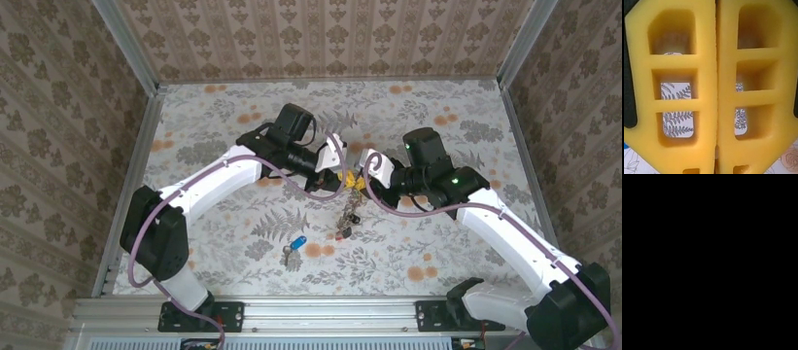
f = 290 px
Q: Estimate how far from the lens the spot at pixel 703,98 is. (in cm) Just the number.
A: 7.3
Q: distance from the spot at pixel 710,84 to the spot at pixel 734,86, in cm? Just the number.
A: 0.6
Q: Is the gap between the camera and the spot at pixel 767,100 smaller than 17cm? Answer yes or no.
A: yes
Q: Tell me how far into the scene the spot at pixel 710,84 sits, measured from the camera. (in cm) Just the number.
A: 7.3
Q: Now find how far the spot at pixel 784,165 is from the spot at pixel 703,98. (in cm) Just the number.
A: 25.9
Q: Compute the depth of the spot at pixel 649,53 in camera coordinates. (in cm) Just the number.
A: 6.9
